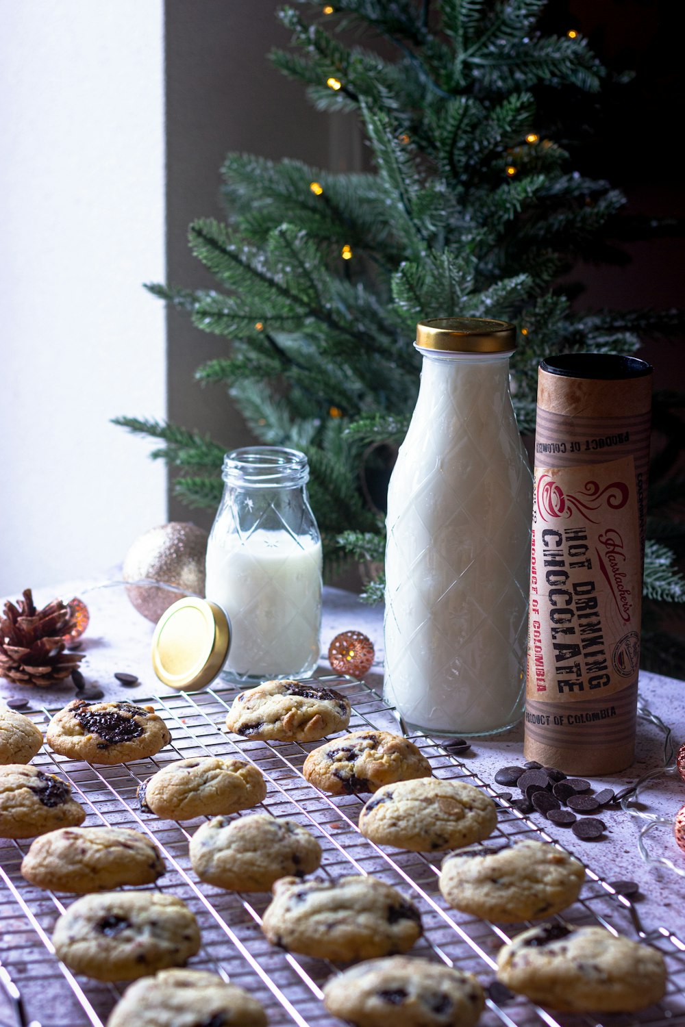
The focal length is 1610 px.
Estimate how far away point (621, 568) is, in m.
0.840
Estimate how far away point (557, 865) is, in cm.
74.0
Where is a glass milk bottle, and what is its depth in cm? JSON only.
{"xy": [458, 537], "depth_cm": 88.7}
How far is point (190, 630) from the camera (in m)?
0.976
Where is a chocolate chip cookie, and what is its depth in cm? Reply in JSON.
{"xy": [581, 969], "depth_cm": 67.5}
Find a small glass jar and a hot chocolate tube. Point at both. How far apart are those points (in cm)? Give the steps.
Small glass jar: pixel (267, 565), depth ≈ 97.4 cm
Hot chocolate tube: pixel (588, 560), depth ≈ 83.7 cm
Gap in the image plane ≈ 17.4 cm
Depth gap = 97.4 - 83.7 = 13.7 cm
Total distance = √(gap in the image plane² + depth gap²) = √(17.4² + 13.7²) = 22.1 cm
